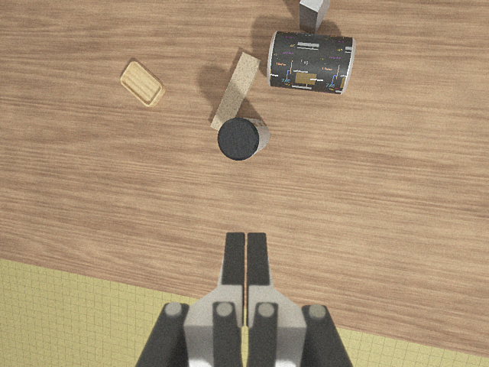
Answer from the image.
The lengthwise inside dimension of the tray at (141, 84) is 6.4 cm.
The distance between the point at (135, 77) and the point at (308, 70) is 29.7 cm.
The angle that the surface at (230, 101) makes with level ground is 0°.
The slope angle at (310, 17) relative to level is 90°.
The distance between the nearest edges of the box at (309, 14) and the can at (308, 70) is 0.9 cm.
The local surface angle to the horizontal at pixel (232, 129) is 0°.
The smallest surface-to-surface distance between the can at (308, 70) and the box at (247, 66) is 1.7 cm.
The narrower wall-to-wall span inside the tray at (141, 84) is 4.0 cm.
